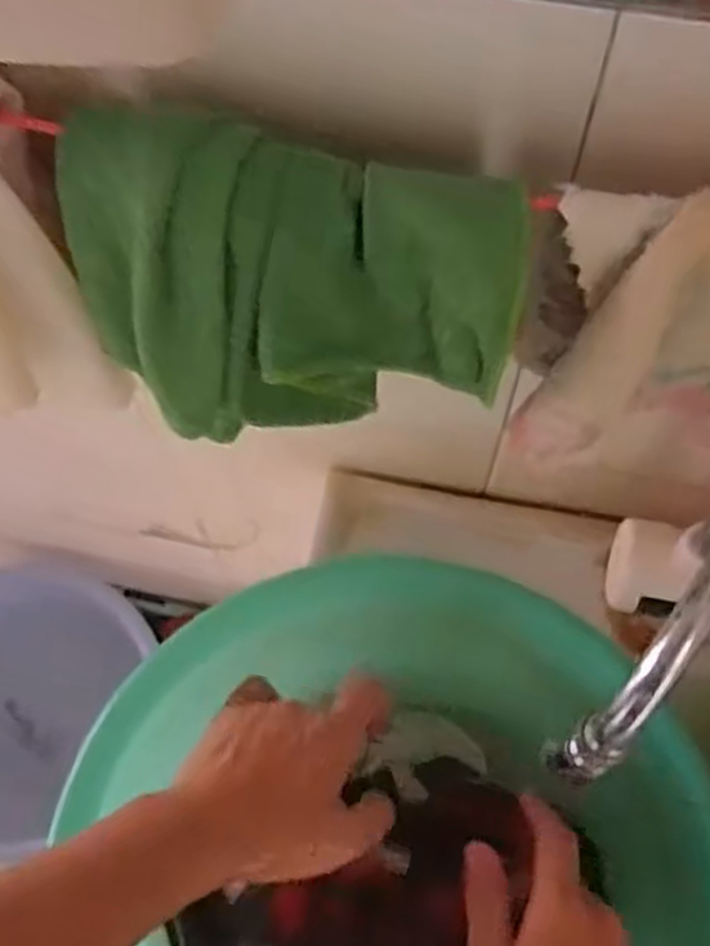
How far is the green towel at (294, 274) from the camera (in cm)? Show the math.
Opposite edges: (53, 181), (527, 295)
Real size ≈ 19.1 cm
Size in pixels = √((527 - 53)² + (295 - 181)²) = 488 px
Focal length ≈ 920 px
Distance = focal length × real size / size in pixels = 920 × 19.1 / 488 = 36.0 cm
